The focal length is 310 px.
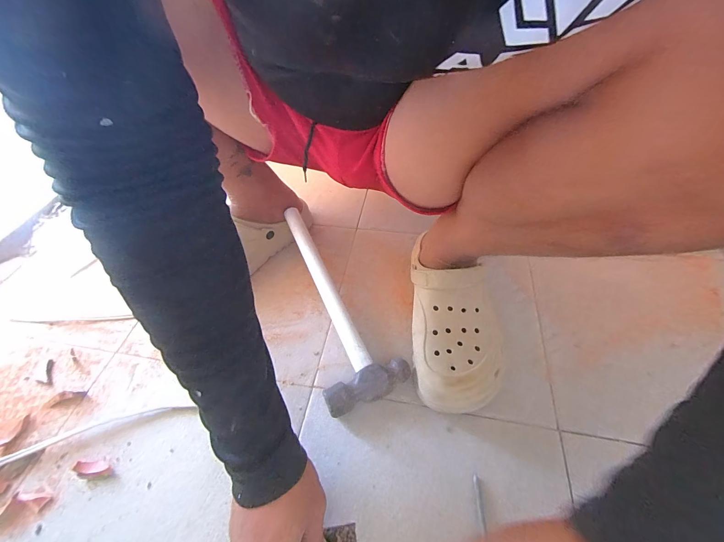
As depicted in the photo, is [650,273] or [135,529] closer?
[135,529]

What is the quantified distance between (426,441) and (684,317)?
0.384m

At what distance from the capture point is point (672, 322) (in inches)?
16.30

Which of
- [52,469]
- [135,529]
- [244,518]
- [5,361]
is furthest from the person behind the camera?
[5,361]

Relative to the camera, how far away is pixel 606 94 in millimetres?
115

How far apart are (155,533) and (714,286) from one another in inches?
29.27

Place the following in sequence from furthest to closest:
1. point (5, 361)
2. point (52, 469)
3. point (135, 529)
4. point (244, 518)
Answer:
1. point (5, 361)
2. point (52, 469)
3. point (135, 529)
4. point (244, 518)

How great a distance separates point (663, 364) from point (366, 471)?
37.6cm

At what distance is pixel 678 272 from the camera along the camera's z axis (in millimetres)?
461

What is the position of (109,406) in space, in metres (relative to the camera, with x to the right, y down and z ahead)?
(-0.314, 0.169, 0.389)

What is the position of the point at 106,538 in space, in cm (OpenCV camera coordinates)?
(-24.8, 25.9, 30.2)

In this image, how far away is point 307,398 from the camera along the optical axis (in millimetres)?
390

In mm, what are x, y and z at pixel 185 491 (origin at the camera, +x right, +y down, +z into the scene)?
(-186, 232, 328)

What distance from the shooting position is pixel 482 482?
1.046 feet

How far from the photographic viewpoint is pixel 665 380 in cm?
36.2

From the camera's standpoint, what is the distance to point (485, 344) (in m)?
0.373

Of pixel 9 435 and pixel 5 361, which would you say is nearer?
pixel 9 435

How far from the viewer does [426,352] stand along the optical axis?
14.26 inches

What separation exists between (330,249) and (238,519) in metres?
0.379

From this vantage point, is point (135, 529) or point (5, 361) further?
point (5, 361)

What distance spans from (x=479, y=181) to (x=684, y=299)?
1.391 ft

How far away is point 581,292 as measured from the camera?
47.0cm

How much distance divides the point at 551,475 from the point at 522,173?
32.4 cm
